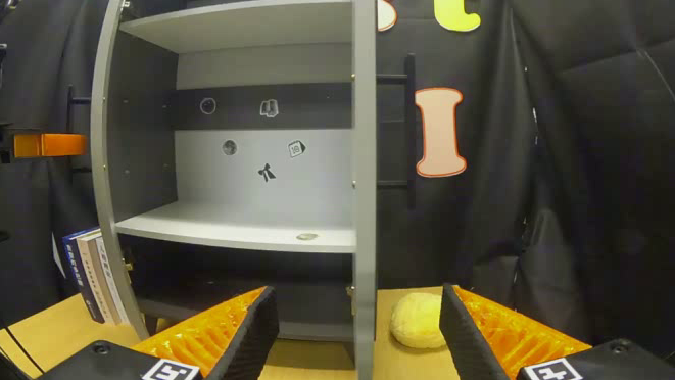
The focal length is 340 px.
As the crow flies, point (581, 32) to the grey shoe cabinet at pixel (246, 25) is 75.1 centimetres.
A straight line from point (346, 173) to point (542, 93) would be 65.5 centimetres long.
In this image, the depth of the grey shoe cabinet at pixel (246, 25) is roughly 55.3 centimetres.
The range from the camera to point (430, 125) is 102.4 centimetres.
